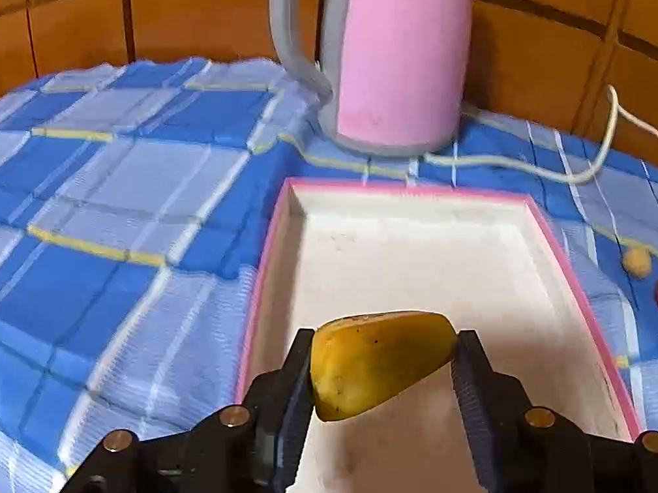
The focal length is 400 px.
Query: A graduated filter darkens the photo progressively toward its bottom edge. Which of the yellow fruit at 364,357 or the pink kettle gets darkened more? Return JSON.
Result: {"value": "the yellow fruit"}
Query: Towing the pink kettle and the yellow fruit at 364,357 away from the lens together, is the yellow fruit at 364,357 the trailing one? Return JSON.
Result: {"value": "yes"}
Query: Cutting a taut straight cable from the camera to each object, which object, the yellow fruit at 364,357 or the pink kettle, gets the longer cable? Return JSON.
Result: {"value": "the pink kettle"}
